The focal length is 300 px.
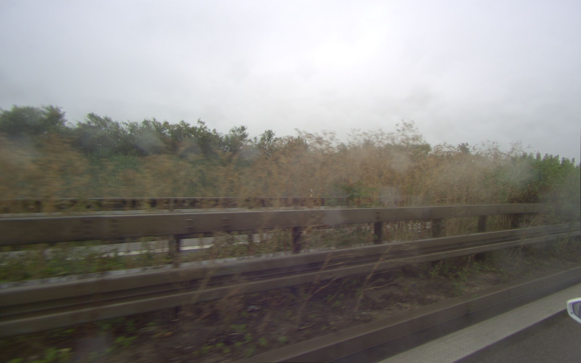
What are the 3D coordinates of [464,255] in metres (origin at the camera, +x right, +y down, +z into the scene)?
(3.13, 1.25, 5.42)

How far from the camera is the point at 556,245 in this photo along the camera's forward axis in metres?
5.96

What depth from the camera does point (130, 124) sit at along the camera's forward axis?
25517mm

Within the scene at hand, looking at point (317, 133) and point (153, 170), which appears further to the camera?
point (317, 133)

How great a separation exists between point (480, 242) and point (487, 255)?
0.68 meters

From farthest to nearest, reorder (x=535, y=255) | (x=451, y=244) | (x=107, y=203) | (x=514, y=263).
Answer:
(x=535, y=255) > (x=514, y=263) > (x=451, y=244) > (x=107, y=203)

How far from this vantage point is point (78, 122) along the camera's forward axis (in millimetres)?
23823

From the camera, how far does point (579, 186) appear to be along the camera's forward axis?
21.5 ft

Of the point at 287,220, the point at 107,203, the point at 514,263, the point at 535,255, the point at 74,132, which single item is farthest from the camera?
the point at 74,132

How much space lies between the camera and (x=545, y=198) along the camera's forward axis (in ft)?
19.9

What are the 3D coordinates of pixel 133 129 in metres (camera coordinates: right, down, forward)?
(-13.77, -4.52, 25.73)

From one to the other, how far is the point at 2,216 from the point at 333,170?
11.8 ft

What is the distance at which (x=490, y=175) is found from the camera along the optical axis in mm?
5532

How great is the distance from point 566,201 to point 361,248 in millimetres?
5753

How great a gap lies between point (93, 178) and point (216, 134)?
28.9m

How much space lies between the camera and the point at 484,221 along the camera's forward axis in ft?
20.2

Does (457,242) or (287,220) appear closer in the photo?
(287,220)

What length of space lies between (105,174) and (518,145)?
7.45 metres

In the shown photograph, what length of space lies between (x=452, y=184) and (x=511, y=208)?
6.98 ft

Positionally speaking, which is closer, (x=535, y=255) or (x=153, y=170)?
(x=153, y=170)

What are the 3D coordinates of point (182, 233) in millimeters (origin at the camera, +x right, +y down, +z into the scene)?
(-1009, 437, 2739)

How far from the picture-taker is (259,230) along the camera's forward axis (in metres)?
3.18

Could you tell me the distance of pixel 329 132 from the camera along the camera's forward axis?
4.05 metres
